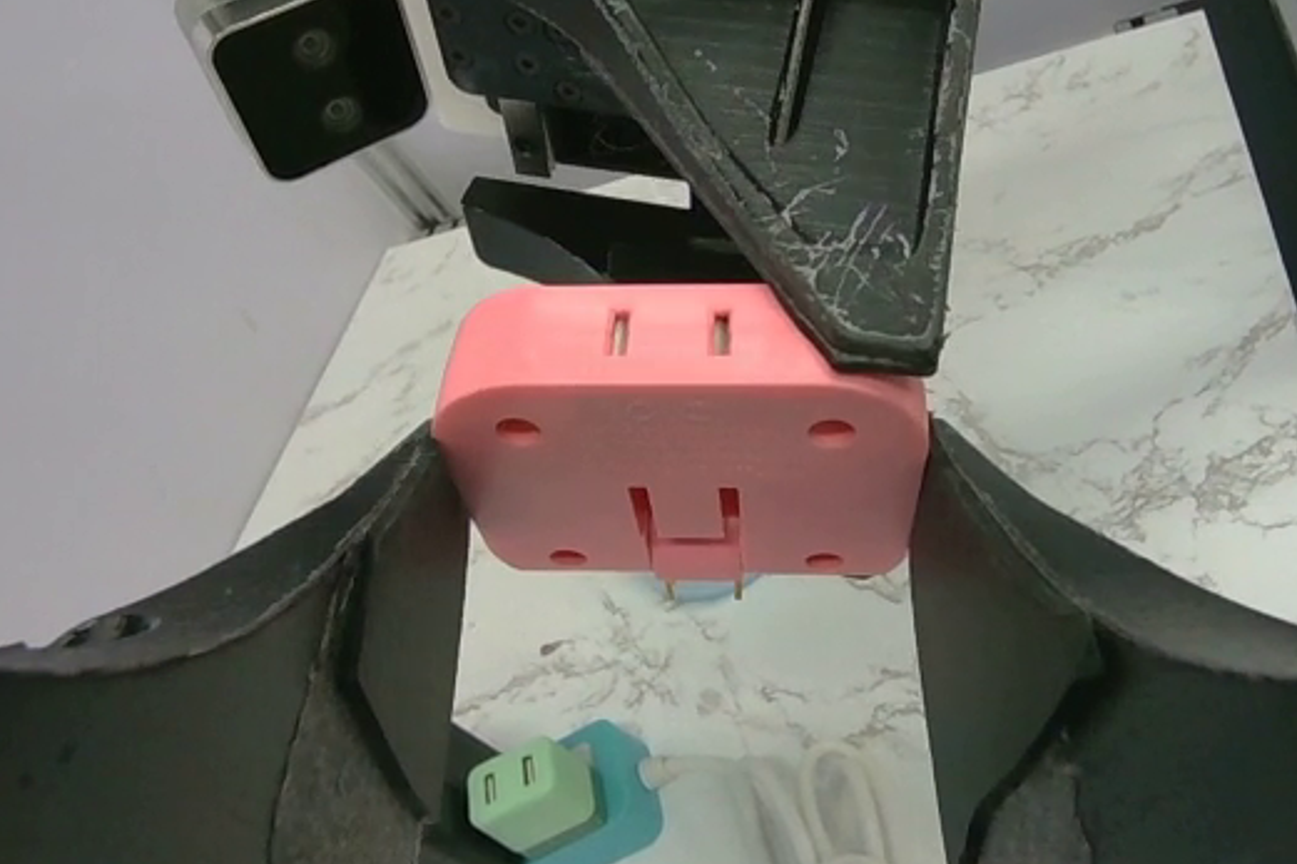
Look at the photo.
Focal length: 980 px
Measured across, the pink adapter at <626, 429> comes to 6.3 centimetres.
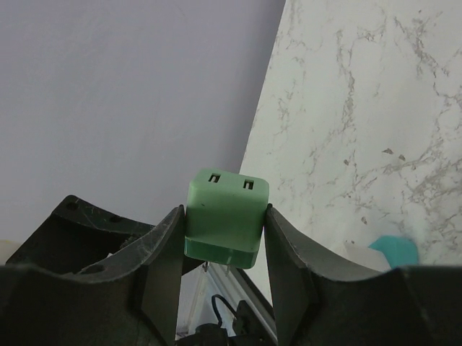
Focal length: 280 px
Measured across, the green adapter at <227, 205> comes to 3.8 centimetres.
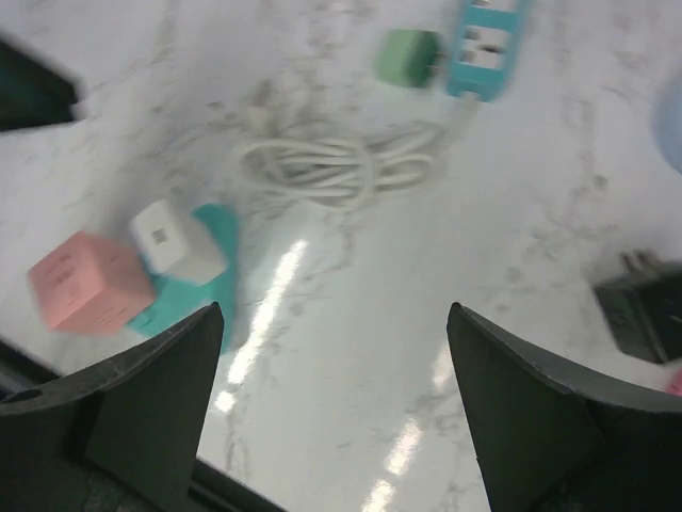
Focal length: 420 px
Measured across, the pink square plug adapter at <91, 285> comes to 9.0 centimetres.
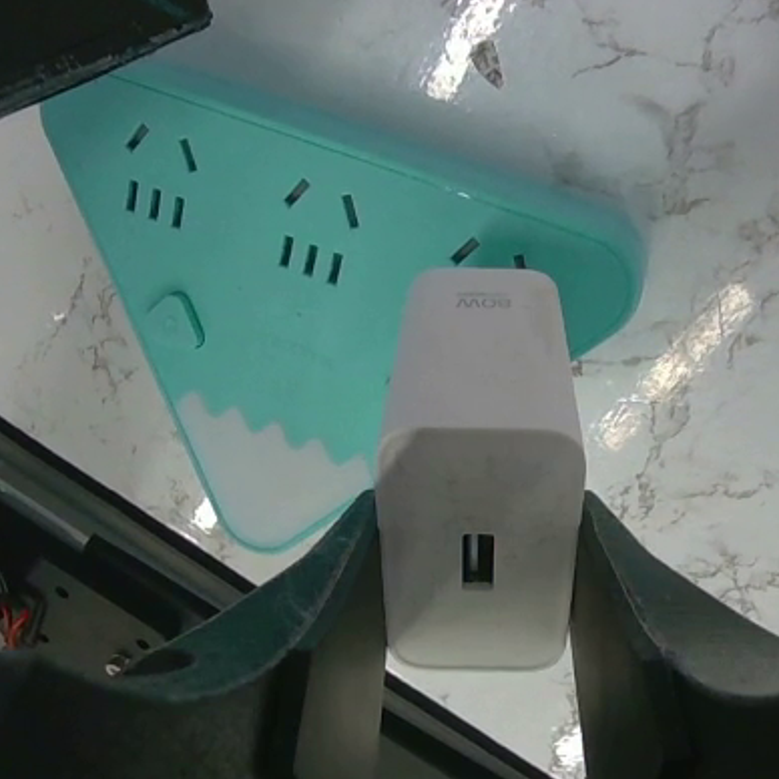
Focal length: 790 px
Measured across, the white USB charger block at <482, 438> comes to 3.1 centimetres.
